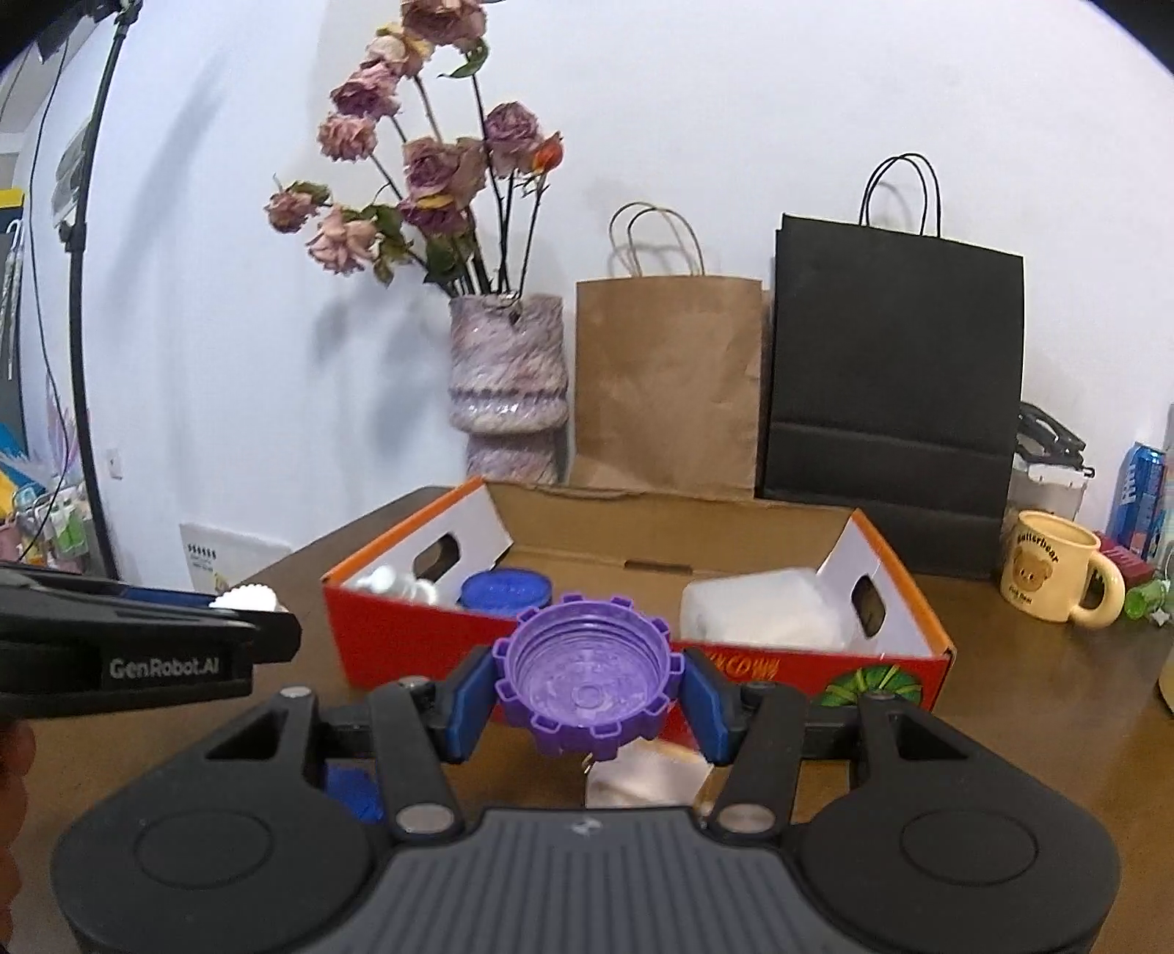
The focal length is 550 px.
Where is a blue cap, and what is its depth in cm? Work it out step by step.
Location: (507, 591)
Opposite edges: (461, 592), (552, 592)
Size in the image = 552 − 461 = 91 px
Physical size ≈ 6.6 cm
Depth = focal length × physical size / size in the image = 550 × 6.6 / 91 = 39.9 cm
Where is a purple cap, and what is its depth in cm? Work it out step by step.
Location: (588, 674)
Opposite edges: (497, 671), (678, 682)
Size in the image = √((678 − 497)² + (682 − 671)²) = 181 px
Physical size ≈ 4.4 cm
Depth = focal length × physical size / size in the image = 550 × 4.4 / 181 = 13.4 cm
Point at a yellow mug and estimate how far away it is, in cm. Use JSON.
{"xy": [1054, 558], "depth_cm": 34.4}
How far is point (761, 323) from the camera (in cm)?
50.2
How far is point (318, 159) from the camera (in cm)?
62.5
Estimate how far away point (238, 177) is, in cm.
67.4
